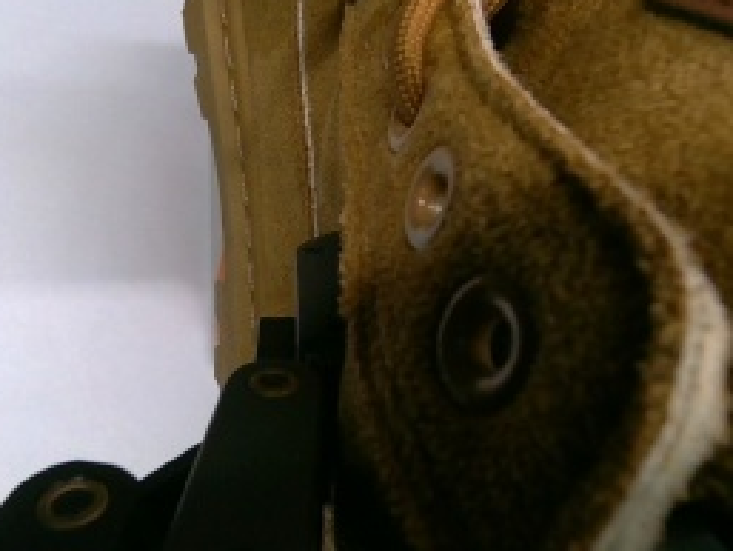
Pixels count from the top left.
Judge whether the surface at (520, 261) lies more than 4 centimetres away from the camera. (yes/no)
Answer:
Yes.
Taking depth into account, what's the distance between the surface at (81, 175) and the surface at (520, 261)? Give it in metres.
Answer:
About 0.332 metres, straight-line.
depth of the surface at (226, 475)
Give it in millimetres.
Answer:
Estimated at 63 millimetres.
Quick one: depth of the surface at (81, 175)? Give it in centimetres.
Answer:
It's roughly 33.9 centimetres from the lens.
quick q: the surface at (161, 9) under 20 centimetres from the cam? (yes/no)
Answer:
No.
